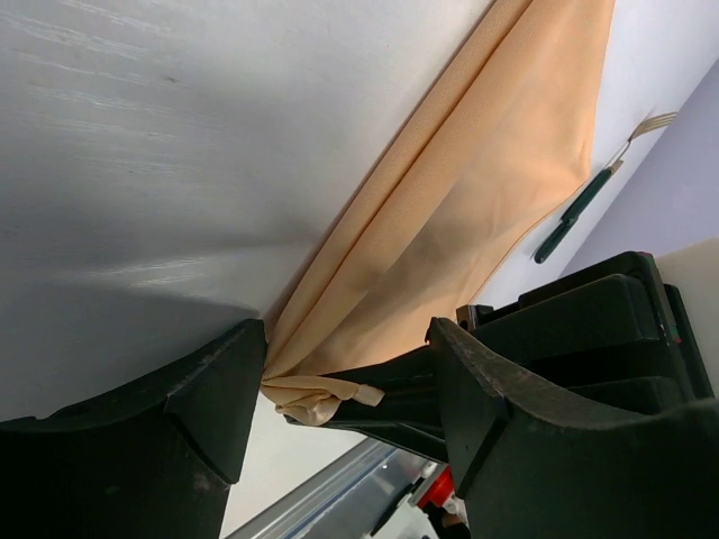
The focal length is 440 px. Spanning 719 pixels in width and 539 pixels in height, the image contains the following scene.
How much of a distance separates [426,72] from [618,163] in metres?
0.484

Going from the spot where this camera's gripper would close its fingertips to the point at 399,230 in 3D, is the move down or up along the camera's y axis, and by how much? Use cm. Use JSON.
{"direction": "up", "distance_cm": 3.2}

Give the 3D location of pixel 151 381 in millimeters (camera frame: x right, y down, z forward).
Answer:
(-43, 22, 89)

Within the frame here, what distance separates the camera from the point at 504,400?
7.7 cm

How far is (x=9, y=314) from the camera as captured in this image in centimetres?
8.3

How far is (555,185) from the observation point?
0.311m

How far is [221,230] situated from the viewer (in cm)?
11.2

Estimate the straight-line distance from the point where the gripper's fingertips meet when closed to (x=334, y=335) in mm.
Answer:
38

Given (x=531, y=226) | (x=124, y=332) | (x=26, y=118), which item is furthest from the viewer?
(x=531, y=226)

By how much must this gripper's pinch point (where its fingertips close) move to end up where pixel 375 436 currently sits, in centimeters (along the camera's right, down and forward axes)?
(1.1, 4.8, 2.7)

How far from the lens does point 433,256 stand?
225 millimetres

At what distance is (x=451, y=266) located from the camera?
0.253 m

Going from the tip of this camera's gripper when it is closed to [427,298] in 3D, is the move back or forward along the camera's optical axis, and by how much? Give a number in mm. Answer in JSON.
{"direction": "forward", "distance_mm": 100}

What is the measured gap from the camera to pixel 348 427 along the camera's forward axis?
163 mm

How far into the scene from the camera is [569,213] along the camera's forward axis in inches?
18.24

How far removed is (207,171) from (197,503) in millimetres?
68

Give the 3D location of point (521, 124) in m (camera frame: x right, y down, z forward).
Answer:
(0.077, -0.074, 0.212)

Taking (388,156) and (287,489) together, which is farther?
(287,489)

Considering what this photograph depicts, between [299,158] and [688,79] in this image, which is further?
[688,79]

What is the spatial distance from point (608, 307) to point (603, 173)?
41.5cm

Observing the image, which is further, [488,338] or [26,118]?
[488,338]

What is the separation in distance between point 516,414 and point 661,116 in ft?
1.913

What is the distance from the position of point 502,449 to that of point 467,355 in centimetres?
4.2

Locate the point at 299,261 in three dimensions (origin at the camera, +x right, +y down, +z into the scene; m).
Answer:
(-0.021, -0.005, 0.146)

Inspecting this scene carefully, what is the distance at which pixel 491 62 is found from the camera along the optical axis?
150 millimetres

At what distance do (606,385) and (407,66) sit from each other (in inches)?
4.29

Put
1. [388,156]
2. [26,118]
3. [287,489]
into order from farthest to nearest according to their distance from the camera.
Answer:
[287,489], [388,156], [26,118]
